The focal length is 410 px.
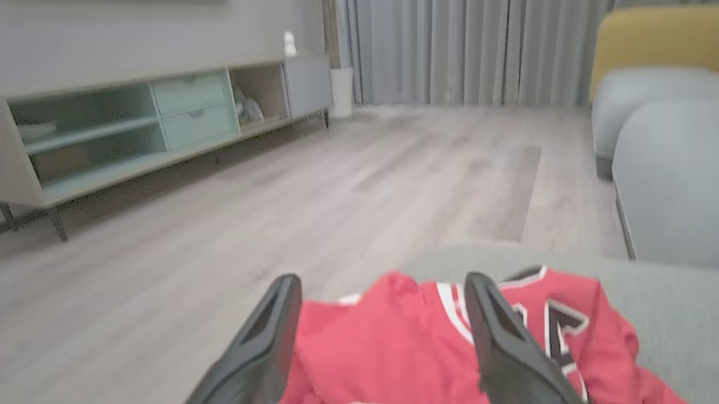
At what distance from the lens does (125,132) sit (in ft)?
6.308

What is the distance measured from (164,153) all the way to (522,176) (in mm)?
1576

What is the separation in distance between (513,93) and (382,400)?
3.740 m

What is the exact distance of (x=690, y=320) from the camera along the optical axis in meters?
0.279

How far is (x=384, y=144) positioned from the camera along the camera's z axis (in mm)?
2541

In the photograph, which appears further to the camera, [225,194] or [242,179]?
[242,179]

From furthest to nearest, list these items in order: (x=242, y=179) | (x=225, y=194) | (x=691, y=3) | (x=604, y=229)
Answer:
(x=691, y=3), (x=242, y=179), (x=225, y=194), (x=604, y=229)

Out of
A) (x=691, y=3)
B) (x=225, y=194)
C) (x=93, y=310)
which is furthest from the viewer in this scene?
(x=691, y=3)

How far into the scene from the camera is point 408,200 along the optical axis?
5.292ft

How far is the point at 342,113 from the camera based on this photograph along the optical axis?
11.150 feet

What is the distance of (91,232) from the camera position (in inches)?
61.59

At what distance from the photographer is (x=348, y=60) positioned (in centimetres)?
403.5

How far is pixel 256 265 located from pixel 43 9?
1.400m

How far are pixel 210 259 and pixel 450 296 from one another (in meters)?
1.177

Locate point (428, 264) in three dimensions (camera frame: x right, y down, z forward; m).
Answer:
(0.073, 0.066, 0.428)

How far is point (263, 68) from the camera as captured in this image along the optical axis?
2603 millimetres

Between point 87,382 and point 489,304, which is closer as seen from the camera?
point 489,304

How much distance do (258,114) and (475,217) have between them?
5.532 ft

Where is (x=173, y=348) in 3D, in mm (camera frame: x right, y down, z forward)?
(-416, 327, 899)

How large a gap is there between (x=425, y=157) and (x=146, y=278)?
144.4 cm

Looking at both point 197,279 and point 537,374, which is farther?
point 197,279

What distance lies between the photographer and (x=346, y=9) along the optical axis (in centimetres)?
389.0

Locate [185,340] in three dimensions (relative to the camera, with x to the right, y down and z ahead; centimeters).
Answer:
(-39.7, 31.6, 92.3)
